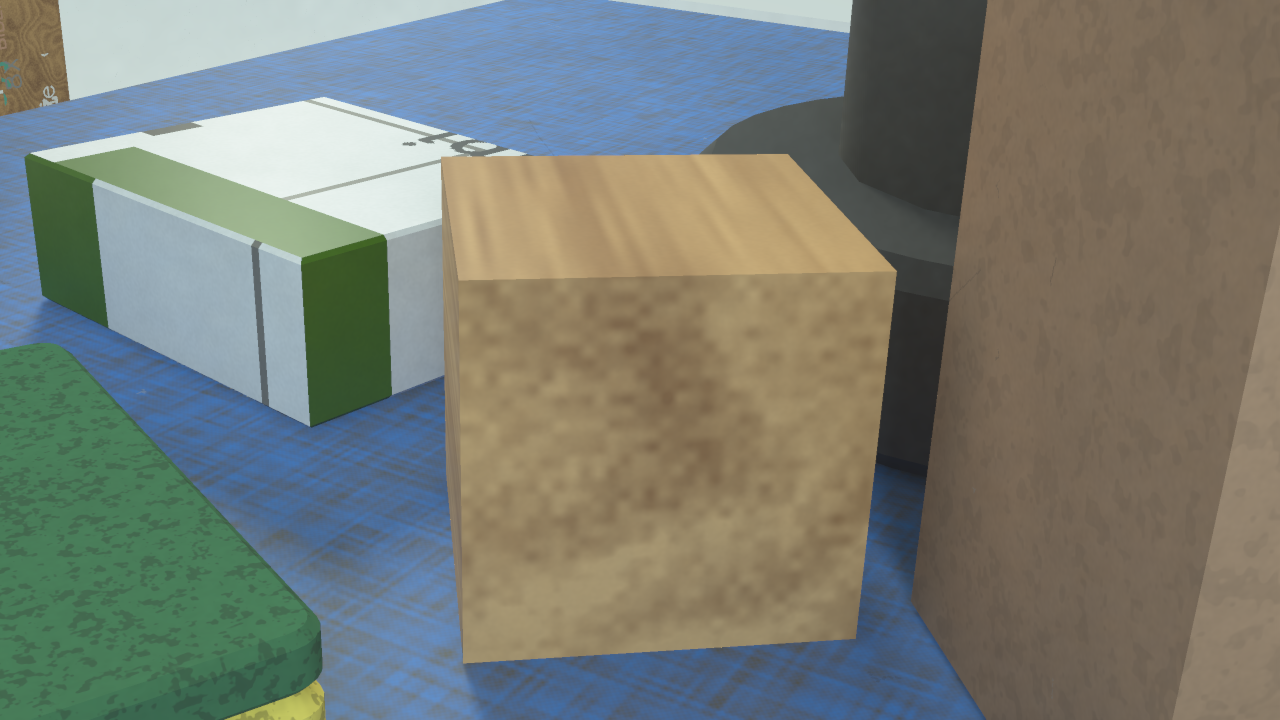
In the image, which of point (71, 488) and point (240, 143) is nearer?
point (71, 488)

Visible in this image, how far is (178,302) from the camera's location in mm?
254

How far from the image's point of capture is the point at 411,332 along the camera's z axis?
0.818ft

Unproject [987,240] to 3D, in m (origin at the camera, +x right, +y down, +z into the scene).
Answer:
(0.039, -0.014, 0.168)

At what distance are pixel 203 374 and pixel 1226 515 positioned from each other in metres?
0.18

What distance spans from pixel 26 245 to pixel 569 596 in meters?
0.19

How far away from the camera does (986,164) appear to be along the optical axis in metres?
0.17

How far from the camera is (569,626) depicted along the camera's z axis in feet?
0.60

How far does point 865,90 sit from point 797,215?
0.07 m

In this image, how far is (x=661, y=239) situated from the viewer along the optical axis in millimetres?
177

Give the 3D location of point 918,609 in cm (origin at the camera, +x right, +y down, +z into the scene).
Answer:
(3.6, 3.3, 19.4)

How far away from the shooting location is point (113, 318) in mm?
270

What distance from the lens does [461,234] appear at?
0.18 m

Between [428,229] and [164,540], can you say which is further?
[428,229]

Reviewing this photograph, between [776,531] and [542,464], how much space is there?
0.03 m

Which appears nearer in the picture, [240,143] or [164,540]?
[164,540]

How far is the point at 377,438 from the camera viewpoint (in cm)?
23.7
